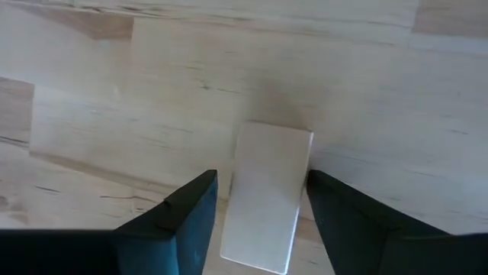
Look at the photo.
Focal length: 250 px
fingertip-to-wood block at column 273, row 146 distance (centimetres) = 2.2
